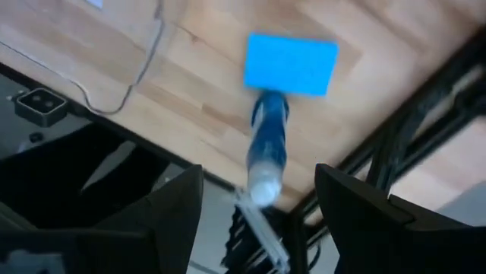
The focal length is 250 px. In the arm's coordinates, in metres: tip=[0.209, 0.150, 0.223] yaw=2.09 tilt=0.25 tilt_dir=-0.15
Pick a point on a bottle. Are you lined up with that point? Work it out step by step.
Bottle: pixel (267, 153)
Where the gripper would land: (280, 54)
Error right in the image ~ -0.004 m
Error up in the image ~ -0.061 m
Image right, in the arm's axes = (cos(yaw), sin(yaw)) = (cos(2.09), sin(2.09)) = (-0.496, 0.868)
Image up, in the arm's axes = (-sin(yaw), cos(yaw)) = (-0.868, -0.496)
Move = error right * image right + error up * image up = -0.004 * (-0.496, 0.868) + (-0.061) * (-0.868, -0.496) = (0.055, 0.027) m
New position = tip + move = (0.209, 0.150) + (0.055, 0.027) = (0.264, 0.177) m
Distance to move = sqrt(0.055**2 + 0.027**2) = 0.061 m
Lined up (within 0.02 m)? 0.061 >= 0.02, so no
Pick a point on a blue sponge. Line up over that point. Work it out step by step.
Blue sponge: pixel (289, 65)
Where the gripper would land: (280, 54)
Error right in the image ~ 0.011 m
Error up in the image ~ -0.012 m
Image right, in the arm's axes = (cos(yaw), sin(yaw)) = (cos(2.09), sin(2.09)) = (-0.496, 0.868)
Image up, in the arm's axes = (-sin(yaw), cos(yaw)) = (-0.868, -0.496)
Move = error right * image right + error up * image up = 0.011 * (-0.496, 0.868) + (-0.012) * (-0.868, -0.496) = (0.005, 0.015) m
New position = tip + move = (0.209, 0.150) + (0.005, 0.015) = (0.214, 0.165) m
Distance to move = sqrt(0.005**2 + 0.015**2) = 0.016 m
Lined up already (within 0.02 m)? 0.016 < 0.02, so yes
